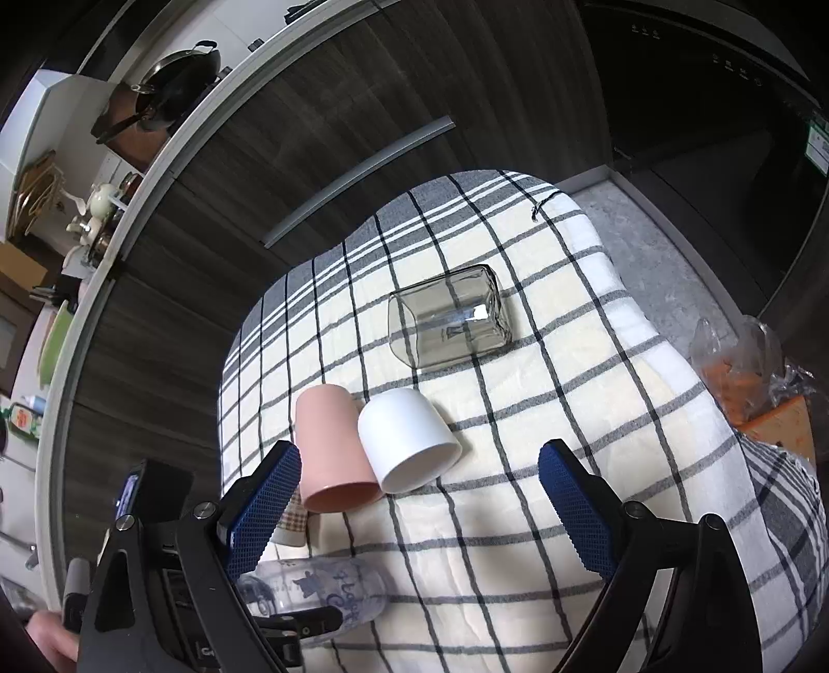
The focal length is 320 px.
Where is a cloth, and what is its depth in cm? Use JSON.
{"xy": [490, 587], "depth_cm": 19.3}
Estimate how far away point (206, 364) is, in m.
0.872
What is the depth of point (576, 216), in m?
0.280
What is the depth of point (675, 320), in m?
0.581
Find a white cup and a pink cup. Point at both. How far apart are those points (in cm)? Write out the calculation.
White cup: at (410, 447), depth ≈ 20.7 cm
Pink cup: at (338, 480), depth ≈ 22.0 cm
Difference in the image plane ≈ 6.3 cm
Depth difference = 22.0 - 20.7 = 1.3 cm
Distance = sqrt(difference in the image plane^2 + depth difference^2) = sqrt(6.3^2 + 1.3^2) = 6.4 cm
